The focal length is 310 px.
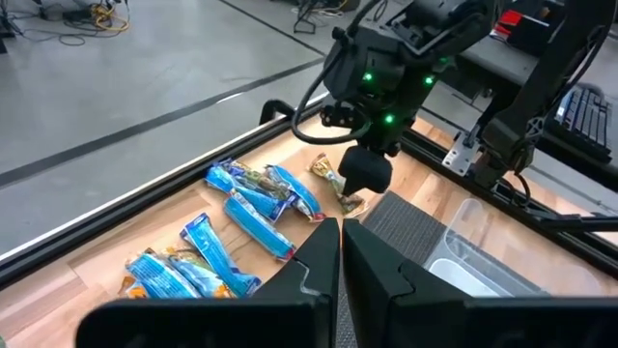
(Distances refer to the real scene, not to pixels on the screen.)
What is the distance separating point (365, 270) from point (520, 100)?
1.872 ft

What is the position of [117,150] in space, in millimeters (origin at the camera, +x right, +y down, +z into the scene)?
(-995, -137, 1588)

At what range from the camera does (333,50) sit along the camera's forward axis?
13.46 inches

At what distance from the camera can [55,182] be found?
4.508 feet

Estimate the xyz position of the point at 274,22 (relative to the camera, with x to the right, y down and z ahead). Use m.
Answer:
(-0.396, -1.646, 3.324)

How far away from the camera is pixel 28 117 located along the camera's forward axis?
5.276 feet

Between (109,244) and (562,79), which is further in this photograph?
(562,79)

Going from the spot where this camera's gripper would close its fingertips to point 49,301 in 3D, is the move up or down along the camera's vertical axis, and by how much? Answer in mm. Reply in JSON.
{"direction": "down", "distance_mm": 107}

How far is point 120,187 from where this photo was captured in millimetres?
1436

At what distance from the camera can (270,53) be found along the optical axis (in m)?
2.80

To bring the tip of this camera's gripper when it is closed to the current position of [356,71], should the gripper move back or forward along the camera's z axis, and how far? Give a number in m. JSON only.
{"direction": "forward", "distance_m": 0.203}

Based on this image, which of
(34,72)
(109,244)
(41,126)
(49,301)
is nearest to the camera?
(49,301)

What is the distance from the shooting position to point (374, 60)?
1.023ft

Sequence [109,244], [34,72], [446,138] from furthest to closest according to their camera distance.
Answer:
1. [34,72]
2. [446,138]
3. [109,244]

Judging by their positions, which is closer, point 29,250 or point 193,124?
point 29,250

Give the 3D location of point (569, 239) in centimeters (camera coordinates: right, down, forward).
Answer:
(47.8, 11.5, 57.4)

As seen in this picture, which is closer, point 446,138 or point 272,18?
point 446,138

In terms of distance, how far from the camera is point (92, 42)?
226.0 cm

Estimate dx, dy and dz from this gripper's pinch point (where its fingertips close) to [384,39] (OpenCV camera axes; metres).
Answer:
(0.062, -0.155, 0.198)

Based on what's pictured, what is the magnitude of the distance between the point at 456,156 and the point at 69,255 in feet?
2.25

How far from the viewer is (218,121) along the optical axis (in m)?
1.95

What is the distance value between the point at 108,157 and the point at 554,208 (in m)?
1.77

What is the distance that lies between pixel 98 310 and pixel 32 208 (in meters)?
1.66

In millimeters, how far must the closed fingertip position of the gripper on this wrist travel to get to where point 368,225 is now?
401

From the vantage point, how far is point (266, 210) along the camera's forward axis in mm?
444

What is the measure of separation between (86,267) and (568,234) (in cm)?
77.5

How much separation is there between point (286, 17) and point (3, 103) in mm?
2717
